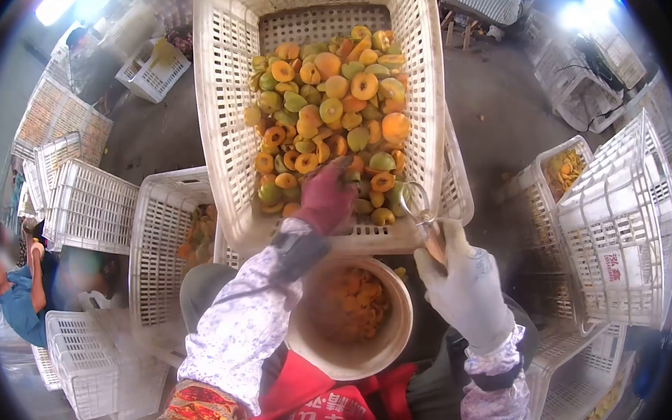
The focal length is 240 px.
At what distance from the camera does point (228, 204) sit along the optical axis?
1.256ft

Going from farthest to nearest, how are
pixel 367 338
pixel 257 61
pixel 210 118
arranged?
pixel 367 338
pixel 257 61
pixel 210 118

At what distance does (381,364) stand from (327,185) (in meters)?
0.364

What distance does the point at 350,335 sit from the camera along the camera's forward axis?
589 millimetres

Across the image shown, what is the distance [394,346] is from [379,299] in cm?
17.4

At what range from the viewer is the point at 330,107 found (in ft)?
1.326

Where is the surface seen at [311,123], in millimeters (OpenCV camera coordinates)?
(-44, -161, 421)

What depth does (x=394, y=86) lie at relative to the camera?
1.167 feet

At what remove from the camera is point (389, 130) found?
40.8cm

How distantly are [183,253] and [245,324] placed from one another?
0.631 m

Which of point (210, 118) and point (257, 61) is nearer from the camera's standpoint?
point (210, 118)

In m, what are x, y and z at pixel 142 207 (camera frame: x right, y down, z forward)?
(-0.575, -0.014, 0.532)

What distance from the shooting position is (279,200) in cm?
51.0

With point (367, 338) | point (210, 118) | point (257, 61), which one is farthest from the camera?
point (367, 338)

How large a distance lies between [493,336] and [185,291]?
0.394m

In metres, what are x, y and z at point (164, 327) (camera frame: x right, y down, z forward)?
(-0.556, 0.373, 0.547)

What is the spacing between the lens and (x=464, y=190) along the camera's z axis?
42.1 cm

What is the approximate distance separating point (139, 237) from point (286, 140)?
518 millimetres

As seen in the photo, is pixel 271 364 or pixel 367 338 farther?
pixel 367 338

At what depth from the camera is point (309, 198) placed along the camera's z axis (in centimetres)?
37.9

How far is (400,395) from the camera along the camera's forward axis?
11.05 inches

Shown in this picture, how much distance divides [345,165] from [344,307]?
375 millimetres
